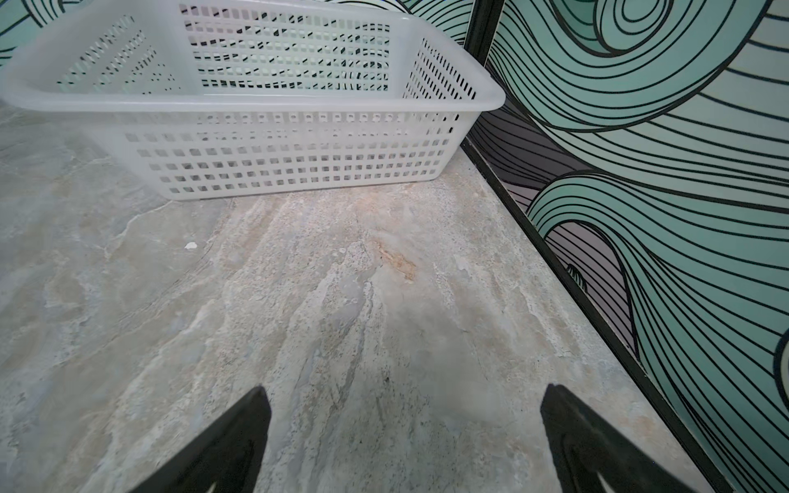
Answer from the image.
By how much should the gripper move forward to bring its tips level with the white basket located at (277, 149)?

173 mm or so.

Tell me the horizontal and vertical moves to align the end effector with the white basket located at (277, 149).

I'd say 100 mm left and 50 mm up.

